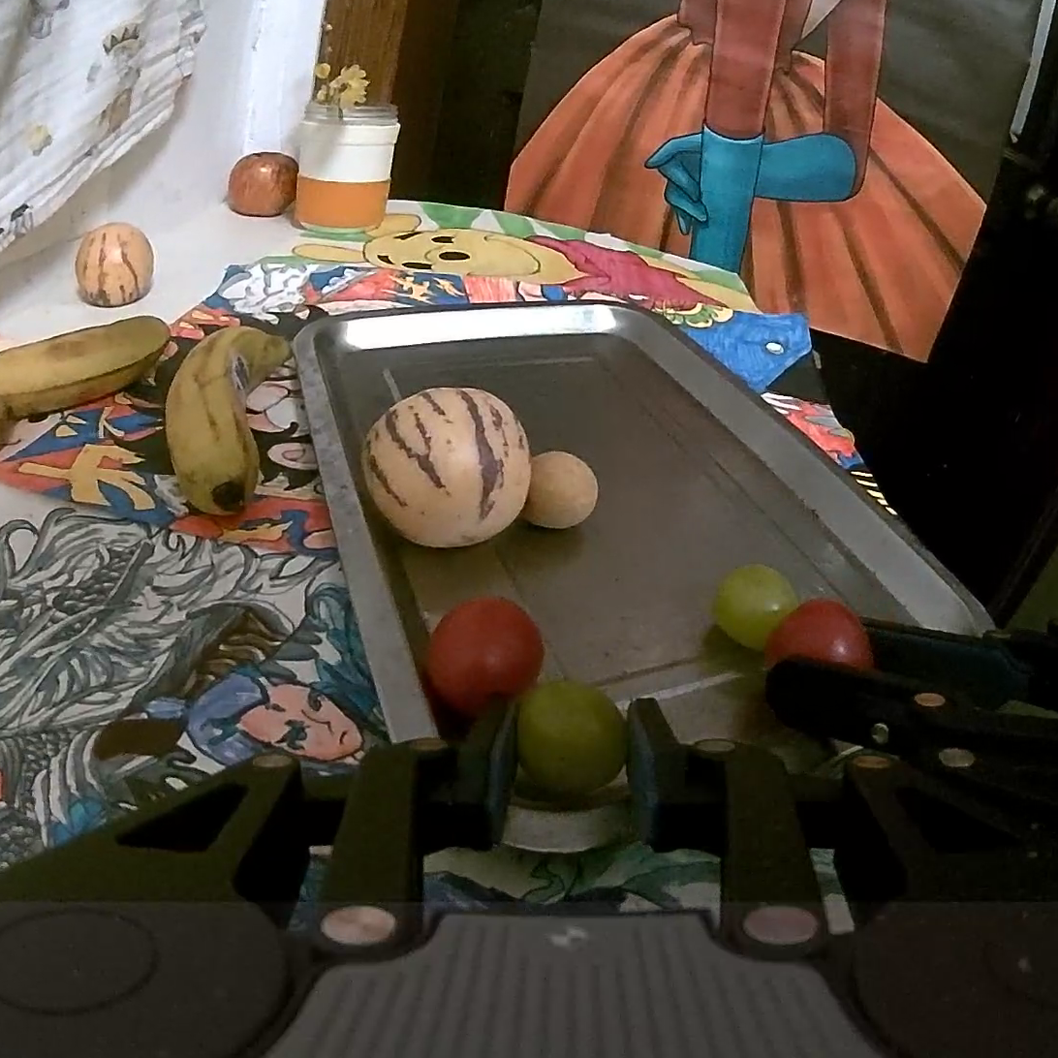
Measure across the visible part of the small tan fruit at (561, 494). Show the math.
Actual size ≈ 2.6 cm
Endpoints: (555, 529), (569, 453)
Size in pixels = √((569 − 555)² + (529 − 453)²) = 77 px
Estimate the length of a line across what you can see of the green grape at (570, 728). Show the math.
Actual size ≈ 2.5 cm
Endpoints: (567, 679), (576, 797)
Size in pixels = √((576 − 567)² + (797 − 679)²) = 118 px
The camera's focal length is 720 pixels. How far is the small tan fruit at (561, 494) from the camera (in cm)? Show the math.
Depth = focal length × actual size / size in pixels = 720 × 2.6 / 77 = 24.3 cm
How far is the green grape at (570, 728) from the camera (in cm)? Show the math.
Depth = focal length × actual size / size in pixels = 720 × 2.5 / 118 = 15.3 cm
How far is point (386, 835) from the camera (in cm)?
7.7
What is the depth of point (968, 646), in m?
0.173
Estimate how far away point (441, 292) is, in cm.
40.7
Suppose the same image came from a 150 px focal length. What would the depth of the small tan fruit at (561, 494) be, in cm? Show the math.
Depth = focal length × actual size / size in pixels = 150 × 2.6 / 77 = 5.1 cm
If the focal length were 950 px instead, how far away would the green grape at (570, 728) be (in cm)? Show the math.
Depth = focal length × actual size / size in pixels = 950 × 2.5 / 118 = 20.1 cm
